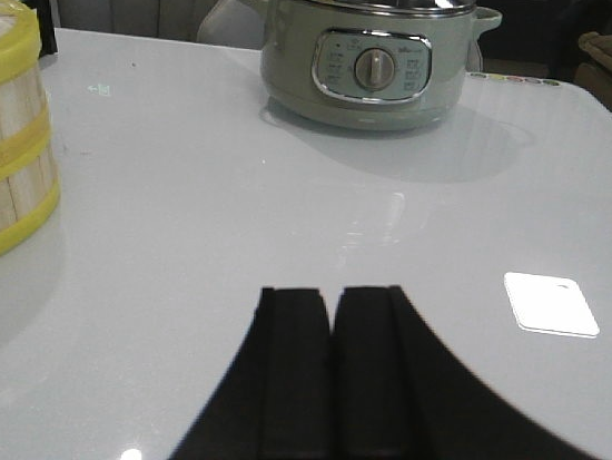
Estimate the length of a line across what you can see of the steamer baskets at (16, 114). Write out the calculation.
Physical span ≈ 18.8 cm
Opposite edges: (16, 0), (16, 245)
Span in the image = 245 − 0 = 245 px
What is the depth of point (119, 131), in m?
0.568
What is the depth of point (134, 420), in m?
0.282
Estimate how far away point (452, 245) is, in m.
0.441
